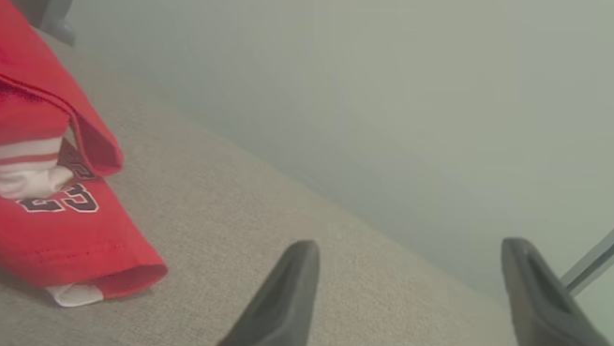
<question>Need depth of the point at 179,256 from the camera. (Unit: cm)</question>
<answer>31.7 cm</answer>
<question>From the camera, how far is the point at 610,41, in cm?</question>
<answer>66.9 cm</answer>
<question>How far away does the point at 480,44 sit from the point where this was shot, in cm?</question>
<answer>71.0 cm</answer>
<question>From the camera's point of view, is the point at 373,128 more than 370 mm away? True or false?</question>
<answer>true</answer>
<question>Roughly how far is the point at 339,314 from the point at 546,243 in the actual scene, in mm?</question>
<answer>638 mm</answer>
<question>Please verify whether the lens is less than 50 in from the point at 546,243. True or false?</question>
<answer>true</answer>
